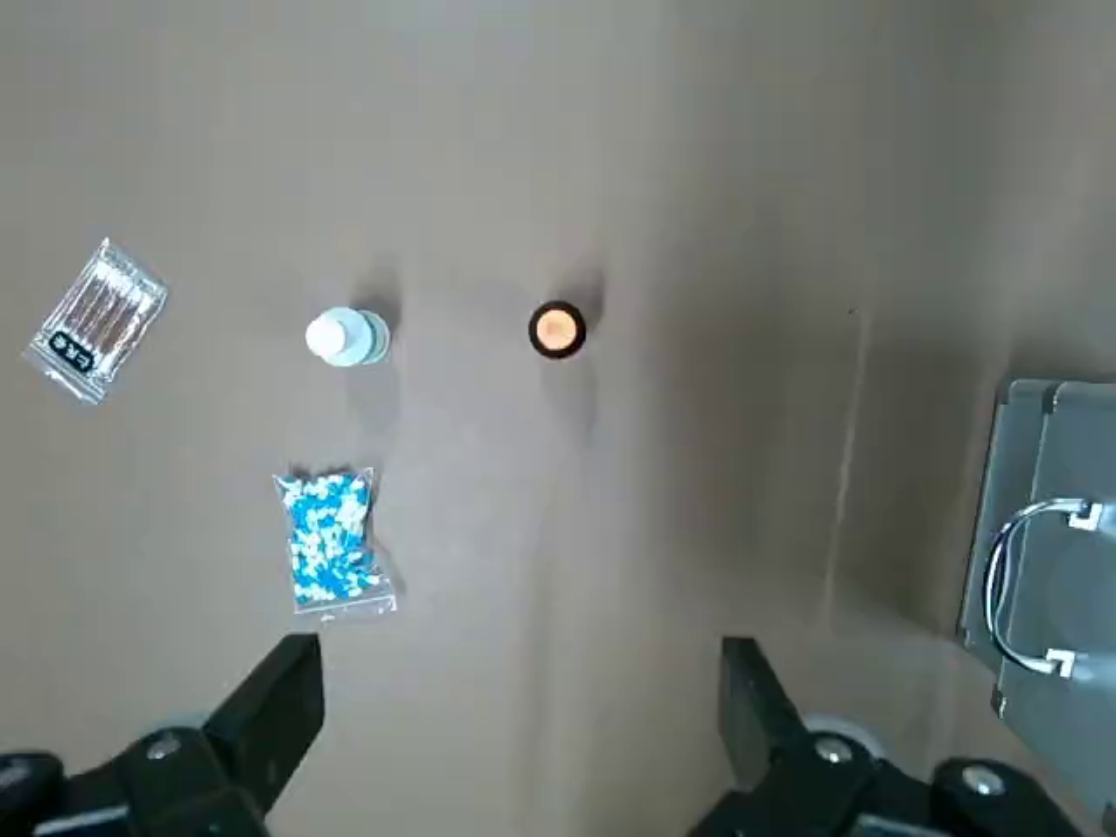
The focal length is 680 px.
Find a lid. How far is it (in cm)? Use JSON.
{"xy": [1045, 576], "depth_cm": 45.3}
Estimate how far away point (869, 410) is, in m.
0.596
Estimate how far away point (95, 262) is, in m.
0.593
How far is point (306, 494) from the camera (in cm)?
59.9
